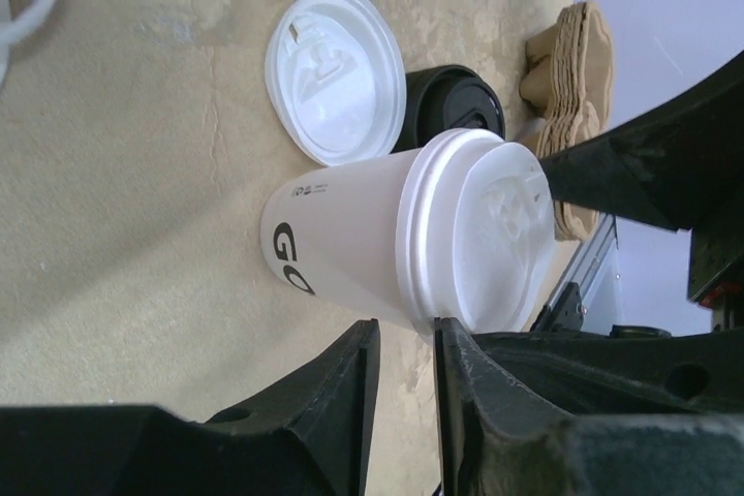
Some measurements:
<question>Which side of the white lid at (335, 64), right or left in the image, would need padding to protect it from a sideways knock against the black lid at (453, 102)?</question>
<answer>right</answer>
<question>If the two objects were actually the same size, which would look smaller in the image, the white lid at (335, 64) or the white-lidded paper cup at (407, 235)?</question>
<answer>the white lid</answer>
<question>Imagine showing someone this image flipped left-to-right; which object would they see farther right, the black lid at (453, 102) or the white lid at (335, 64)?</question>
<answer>the white lid</answer>
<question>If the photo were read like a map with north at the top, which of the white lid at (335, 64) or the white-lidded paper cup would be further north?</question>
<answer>the white lid</answer>
